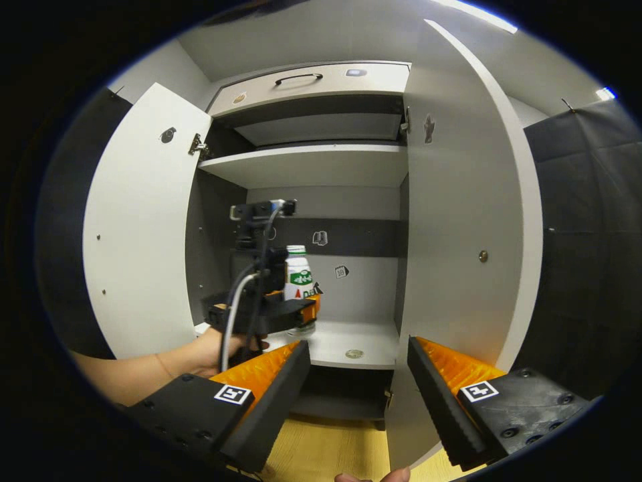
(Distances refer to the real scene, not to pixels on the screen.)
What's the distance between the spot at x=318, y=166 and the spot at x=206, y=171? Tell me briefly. Roughly 294 millimetres.
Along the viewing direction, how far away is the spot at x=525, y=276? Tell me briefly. Roughly 61 millimetres.
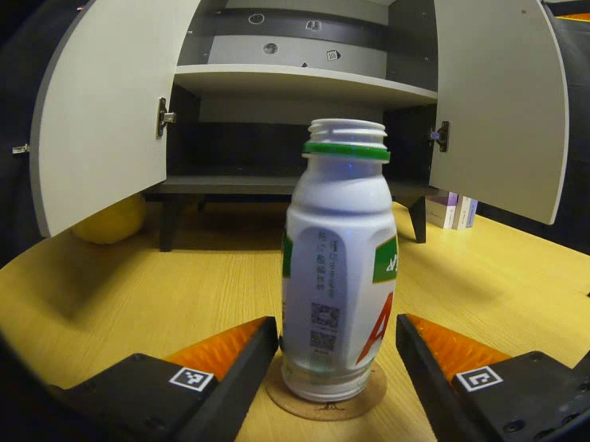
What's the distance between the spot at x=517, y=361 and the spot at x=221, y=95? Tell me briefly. Roughly 631 millimetres.
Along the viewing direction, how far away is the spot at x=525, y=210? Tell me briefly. Roughly 222 millimetres.
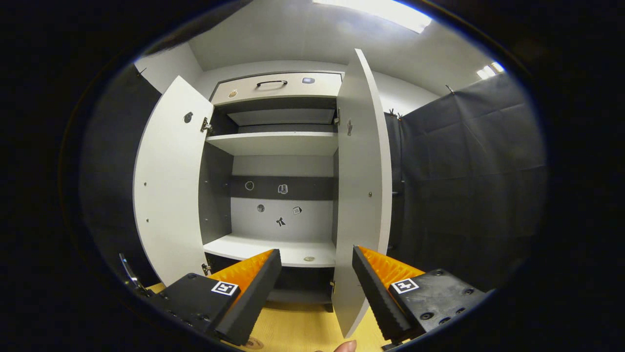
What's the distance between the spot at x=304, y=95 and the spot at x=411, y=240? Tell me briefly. Roughly 1152 millimetres.
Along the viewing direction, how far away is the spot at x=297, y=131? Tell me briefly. Roughly 737 millimetres.
